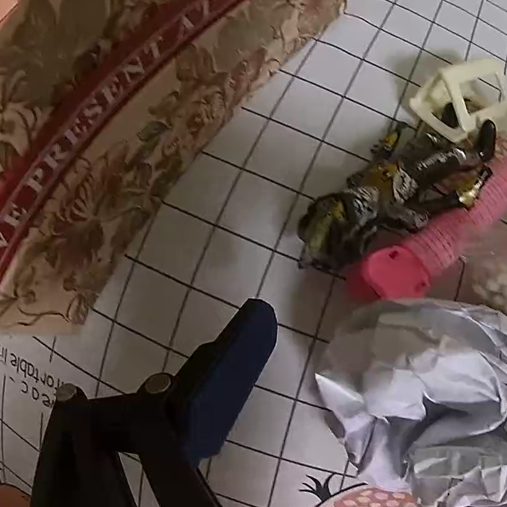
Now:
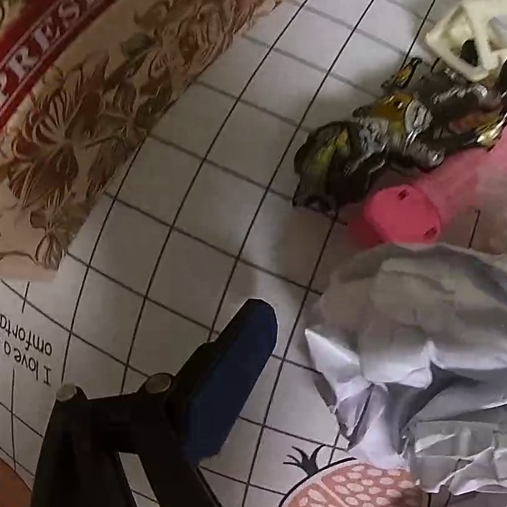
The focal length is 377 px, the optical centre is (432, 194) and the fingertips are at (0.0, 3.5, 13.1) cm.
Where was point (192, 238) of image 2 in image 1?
[209, 296]
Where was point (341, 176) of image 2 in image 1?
[340, 242]
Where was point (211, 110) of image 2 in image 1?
[218, 180]
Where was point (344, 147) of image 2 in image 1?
[340, 218]
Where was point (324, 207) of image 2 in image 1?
[326, 267]
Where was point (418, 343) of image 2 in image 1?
[412, 382]
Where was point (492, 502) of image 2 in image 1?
out of view
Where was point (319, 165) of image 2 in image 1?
[320, 232]
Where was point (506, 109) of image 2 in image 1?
[483, 169]
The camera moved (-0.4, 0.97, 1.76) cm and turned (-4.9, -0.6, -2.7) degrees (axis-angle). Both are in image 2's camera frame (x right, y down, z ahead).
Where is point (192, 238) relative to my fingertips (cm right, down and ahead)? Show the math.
In image 1: (209, 296)
Lens distortion: too large to triangulate
Depth ≈ 11.2 cm
Right of the camera ≈ -8.4 cm
Down from the camera ≈ 1.5 cm
From the fingertips = (right, down, depth) − fingertips = (-8.4, 1.5, 11.2) − (0.0, 3.5, 13.1) = (-8.4, -2.0, -1.9) cm
Would the fingertips close on that exact spot? no
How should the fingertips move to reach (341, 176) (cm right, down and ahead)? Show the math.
In image 1: (340, 242)
Lens distortion: small
With the camera's turn undone = (340, 242) rotated by (4.9, 0.6, 2.7) degrees = (343, 205)
Parallax in y = 205 − 176 = 29 px
Pixels from centre = 205 − 194 = 11 px
Depth = (focal length × move down − pixels from centre × move ahead) ÷ parallax = (377 × 0.97 − 11 × 1.76) ÷ 29 = (365.69 − 19.36) ÷ 29 = 346.33 ÷ 29 = 11.9 cm
Right of the camera = (x − centre x) × depth ÷ focal length = (341 − 432) × 11.9 ÷ 377 = -2.9 cm
Down from the camera = (y − centre y) × depth ÷ focal length = (176 − 194) × 11.9 ÷ 377 = -0.6 cm
From the fingertips = (right, down, depth) − fingertips = (-2.9, -0.6, 11.9) − (0.0, 3.5, 13.1) = (-2.9, -4.1, -1.2) cm
Would the fingertips close on that exact spot? no
